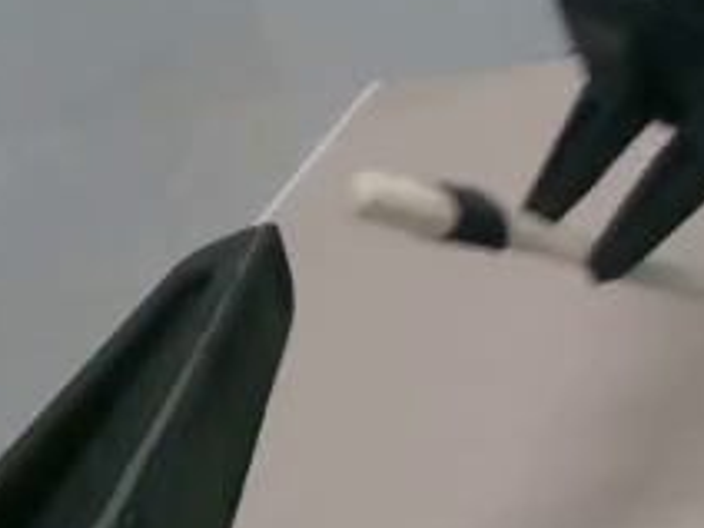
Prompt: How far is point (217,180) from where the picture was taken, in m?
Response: That's 0.935 m.

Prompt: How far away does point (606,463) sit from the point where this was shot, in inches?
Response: About 22.1 in.

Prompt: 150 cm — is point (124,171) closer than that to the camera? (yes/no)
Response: yes

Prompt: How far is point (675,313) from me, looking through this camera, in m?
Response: 0.654 m, roughly.

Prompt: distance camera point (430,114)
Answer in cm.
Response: The camera is 107.4 cm from point (430,114).

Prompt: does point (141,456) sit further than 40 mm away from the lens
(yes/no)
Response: yes

